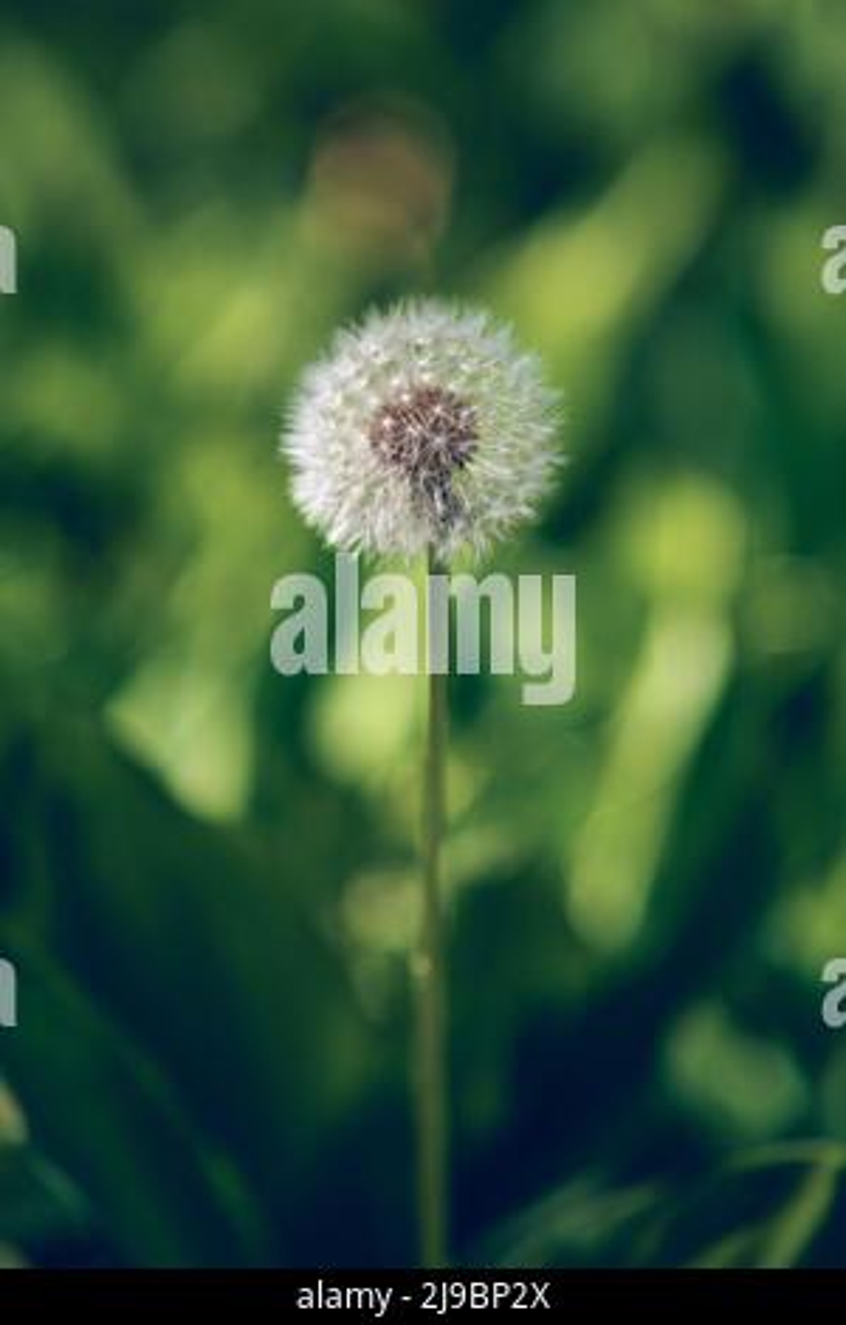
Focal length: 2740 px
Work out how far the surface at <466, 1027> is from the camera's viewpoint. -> Looks like 54.7 centimeters.
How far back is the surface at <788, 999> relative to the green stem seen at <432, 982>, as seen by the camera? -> Around 9.8 centimeters, I think.
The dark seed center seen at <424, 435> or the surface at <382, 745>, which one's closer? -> The dark seed center seen at <424, 435> is nearer.
